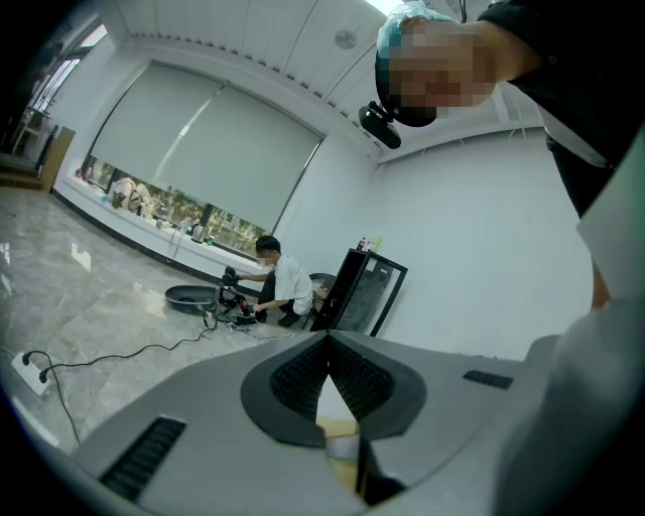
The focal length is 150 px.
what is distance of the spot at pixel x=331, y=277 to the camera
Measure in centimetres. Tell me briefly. Maybe 208 centimetres.
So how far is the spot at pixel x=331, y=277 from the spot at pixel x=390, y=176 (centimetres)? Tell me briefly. Straight line: 176 centimetres.
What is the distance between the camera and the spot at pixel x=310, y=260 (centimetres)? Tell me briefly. Depth: 206 centimetres.
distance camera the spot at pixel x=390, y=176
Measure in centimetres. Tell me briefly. Looks like 207 centimetres.
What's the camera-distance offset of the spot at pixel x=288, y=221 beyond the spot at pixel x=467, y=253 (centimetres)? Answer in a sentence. The spot at pixel x=288, y=221 sits 89 centimetres further back.
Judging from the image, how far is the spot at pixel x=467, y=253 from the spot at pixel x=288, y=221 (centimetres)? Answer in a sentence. My estimate is 187 centimetres.
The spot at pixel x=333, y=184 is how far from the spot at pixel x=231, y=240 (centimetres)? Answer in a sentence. My estimate is 157 centimetres.
